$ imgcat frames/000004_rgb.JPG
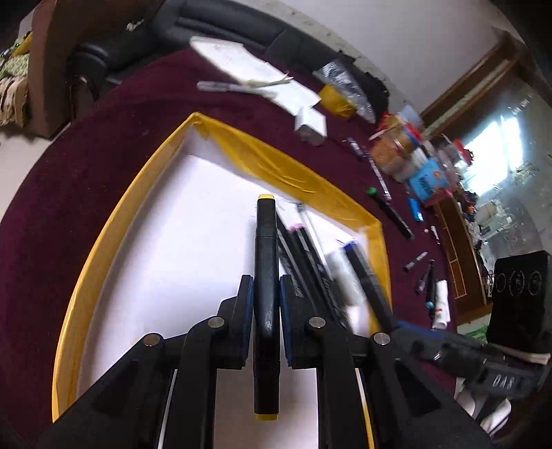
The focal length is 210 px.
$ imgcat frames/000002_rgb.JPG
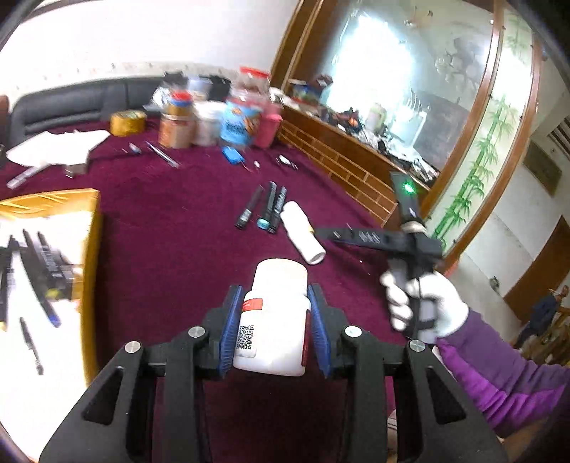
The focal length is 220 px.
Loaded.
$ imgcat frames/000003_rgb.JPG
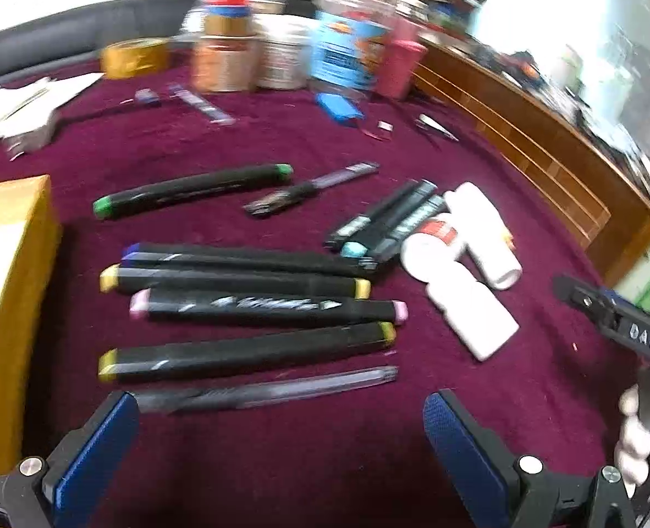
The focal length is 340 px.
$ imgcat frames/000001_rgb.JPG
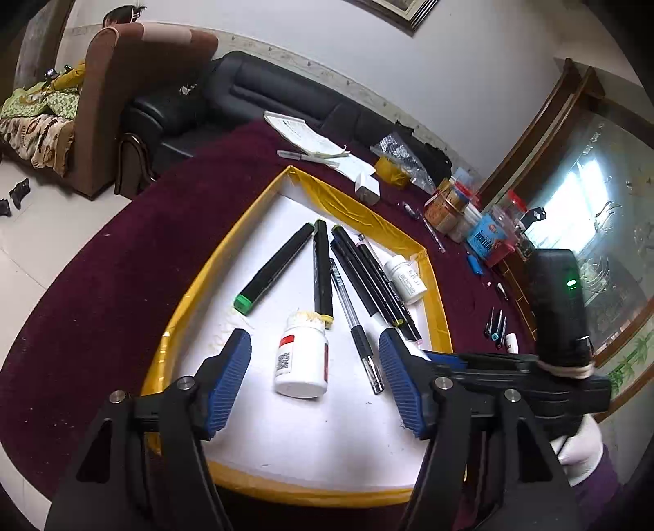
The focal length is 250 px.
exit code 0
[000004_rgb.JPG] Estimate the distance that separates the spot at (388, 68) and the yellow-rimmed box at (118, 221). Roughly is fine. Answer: My estimate is 1897 mm.
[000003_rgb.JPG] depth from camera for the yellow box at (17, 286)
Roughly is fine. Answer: Around 113 mm.
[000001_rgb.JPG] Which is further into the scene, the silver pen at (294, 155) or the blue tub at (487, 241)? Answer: The blue tub is the more distant one.
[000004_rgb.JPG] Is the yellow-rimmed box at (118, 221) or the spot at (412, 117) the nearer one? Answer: The yellow-rimmed box at (118, 221), by the look of it.
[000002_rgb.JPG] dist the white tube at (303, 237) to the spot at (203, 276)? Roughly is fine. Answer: Estimated: 153 mm.
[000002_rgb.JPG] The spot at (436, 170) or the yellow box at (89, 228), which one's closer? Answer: The yellow box at (89, 228).
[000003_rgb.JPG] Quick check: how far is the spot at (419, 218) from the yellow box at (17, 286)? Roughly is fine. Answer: That's roughly 276 mm.
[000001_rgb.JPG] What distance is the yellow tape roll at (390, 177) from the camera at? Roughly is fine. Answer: The yellow tape roll at (390, 177) sits about 625 mm away.
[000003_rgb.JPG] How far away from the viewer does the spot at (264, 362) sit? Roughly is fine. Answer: The spot at (264, 362) sits about 156 mm away.
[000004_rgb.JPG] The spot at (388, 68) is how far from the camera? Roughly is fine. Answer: I'd say 1102 mm.
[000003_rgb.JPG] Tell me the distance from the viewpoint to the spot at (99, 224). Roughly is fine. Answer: 197 mm, roughly.
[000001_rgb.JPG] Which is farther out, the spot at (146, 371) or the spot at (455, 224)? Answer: The spot at (455, 224) lies farther out.
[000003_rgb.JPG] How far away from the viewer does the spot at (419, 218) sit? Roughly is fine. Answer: It's about 268 mm away.
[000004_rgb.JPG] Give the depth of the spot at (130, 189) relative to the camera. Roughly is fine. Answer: It's roughly 96 mm from the lens.
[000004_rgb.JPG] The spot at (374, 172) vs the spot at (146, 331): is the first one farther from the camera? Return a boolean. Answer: True
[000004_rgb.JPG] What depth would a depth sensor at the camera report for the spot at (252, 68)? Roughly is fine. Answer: Looks like 338 mm.
